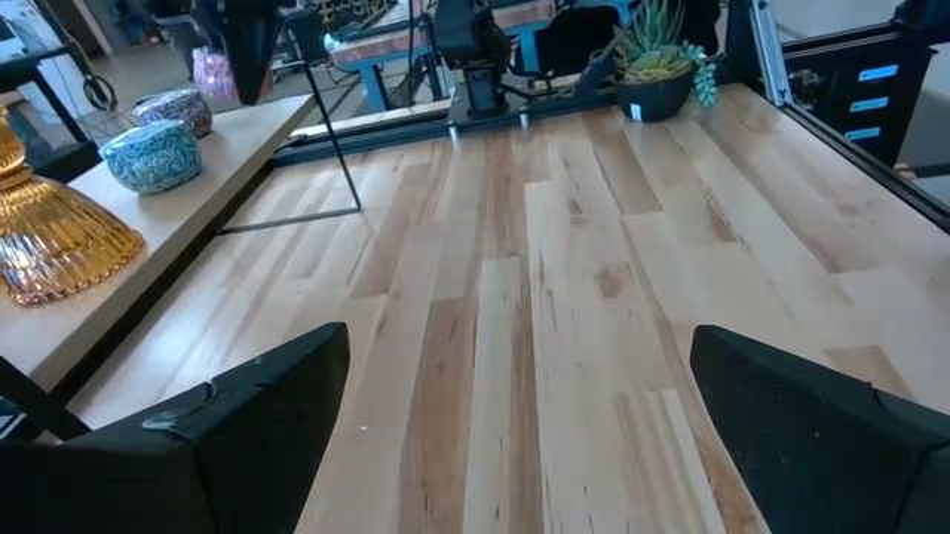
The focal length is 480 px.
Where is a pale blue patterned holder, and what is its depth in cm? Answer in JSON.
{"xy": [153, 155], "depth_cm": 34.4}
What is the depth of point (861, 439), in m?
0.065
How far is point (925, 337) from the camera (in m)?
0.296
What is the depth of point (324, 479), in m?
0.305
